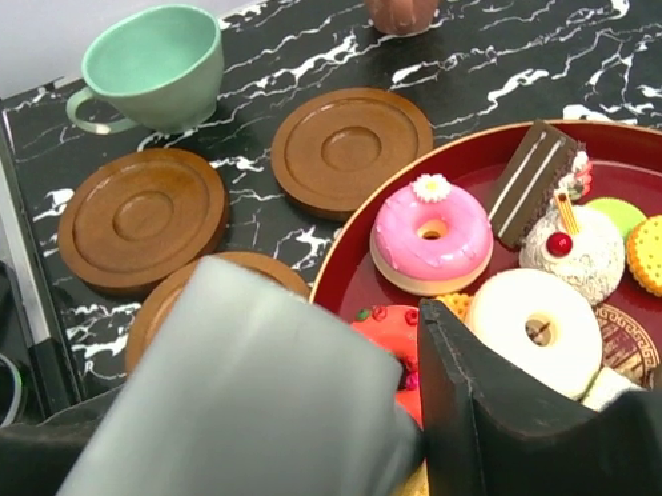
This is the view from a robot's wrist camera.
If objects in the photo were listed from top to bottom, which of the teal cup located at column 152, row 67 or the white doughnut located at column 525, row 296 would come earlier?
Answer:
The teal cup.
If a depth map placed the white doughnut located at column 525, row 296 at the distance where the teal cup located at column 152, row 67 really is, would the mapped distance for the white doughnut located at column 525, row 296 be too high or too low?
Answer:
Too high.
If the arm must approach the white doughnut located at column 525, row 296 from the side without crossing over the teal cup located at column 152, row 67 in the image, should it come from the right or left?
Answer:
Right.
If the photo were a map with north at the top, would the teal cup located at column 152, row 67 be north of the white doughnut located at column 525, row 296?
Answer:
Yes.
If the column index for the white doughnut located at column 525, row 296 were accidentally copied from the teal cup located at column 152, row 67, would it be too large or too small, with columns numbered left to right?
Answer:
Too small.
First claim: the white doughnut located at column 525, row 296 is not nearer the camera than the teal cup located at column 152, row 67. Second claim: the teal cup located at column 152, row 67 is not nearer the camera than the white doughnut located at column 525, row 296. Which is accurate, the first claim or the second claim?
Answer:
The second claim.
